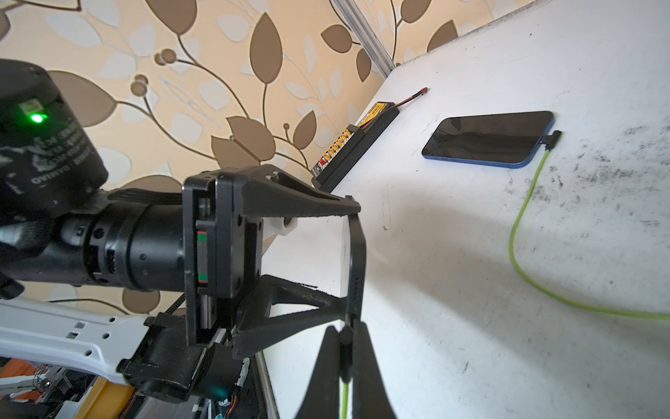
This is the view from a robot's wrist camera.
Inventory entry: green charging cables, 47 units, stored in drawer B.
[request] How far off is the small black plug seen at 346,350 from whoever took this picture, in millimetres?
[reply] About 85 mm.
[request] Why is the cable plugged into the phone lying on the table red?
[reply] It's green, not red.
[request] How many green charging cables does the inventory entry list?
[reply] The entry lists 47 units of green charging cables.
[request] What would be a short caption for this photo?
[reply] Robot gripper holding a thin device over a white table
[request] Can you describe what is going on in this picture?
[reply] A black robot gripper holds a thin, flat device seen edge-on above a scuffed white table, while the dark tips of another gripper reach in from the bottom edge. A phone with a green cable plugged into it lies on the table, near a long black object with yellow markings. The wall behind has leaf-patterned wallpaper.
[request] Estimate depth: pixel 541,354. In millimetres, please.
[reply] About 161 mm.
[request] Which is nearer in depth, pixel 534,148 or pixel 268,335?
[reply] Pixel 268,335.
